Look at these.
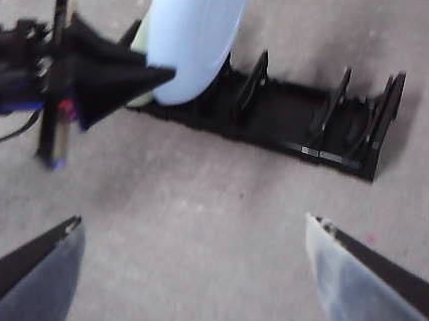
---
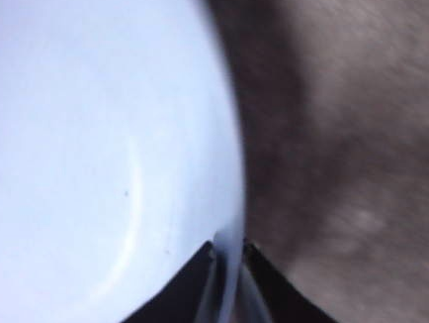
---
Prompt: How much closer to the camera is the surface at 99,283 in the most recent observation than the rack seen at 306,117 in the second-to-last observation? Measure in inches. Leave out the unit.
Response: 20.3

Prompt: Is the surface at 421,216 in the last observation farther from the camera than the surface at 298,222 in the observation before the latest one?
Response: no

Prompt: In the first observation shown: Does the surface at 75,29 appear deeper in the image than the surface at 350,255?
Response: yes

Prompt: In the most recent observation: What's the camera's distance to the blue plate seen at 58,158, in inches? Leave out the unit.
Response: 5.7

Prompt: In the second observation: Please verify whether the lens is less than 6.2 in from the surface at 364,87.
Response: yes

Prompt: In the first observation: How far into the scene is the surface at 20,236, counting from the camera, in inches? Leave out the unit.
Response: 23.5

